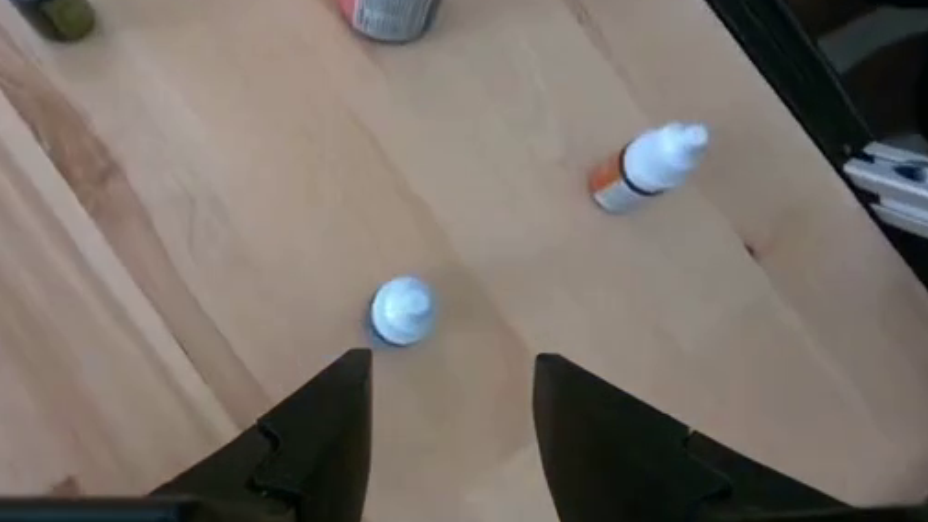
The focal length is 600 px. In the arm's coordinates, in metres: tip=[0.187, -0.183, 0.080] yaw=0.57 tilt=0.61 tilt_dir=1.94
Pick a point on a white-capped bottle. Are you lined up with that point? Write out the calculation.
White-capped bottle: at (403, 313)
Where the gripper would land, going straight down: (405, 404)
Offset right in the picture ~ -0.006 m
Offset up in the picture ~ 0.020 m
Picture right, in the arm's axes = (cos(yaw), sin(yaw)) = (cos(0.57), sin(0.57)) = (0.842, 0.540)
Picture up, in the arm's axes = (-sin(yaw), cos(yaw)) = (-0.540, 0.842)
Move = offset right * picture right + offset up * picture up = -0.006 * (0.842, 0.540) + 0.020 * (-0.540, 0.842) = (-0.016, 0.014) m
Target = tip + move = (0.187, -0.183) + (-0.016, 0.014) = (0.171, -0.169) m
Distance to move = sqrt((-0.016)**2 + 0.014**2) = 0.021 m
Lined up (within 0.02 m)? 0.021 >= 0.02, so no
